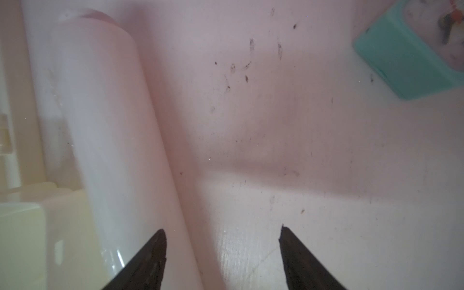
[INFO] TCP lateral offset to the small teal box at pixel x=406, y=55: 0.117 m to the right.
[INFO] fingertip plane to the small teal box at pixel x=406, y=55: 0.057 m.
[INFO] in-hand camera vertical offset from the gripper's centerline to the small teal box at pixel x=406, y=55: 0.089 m up.
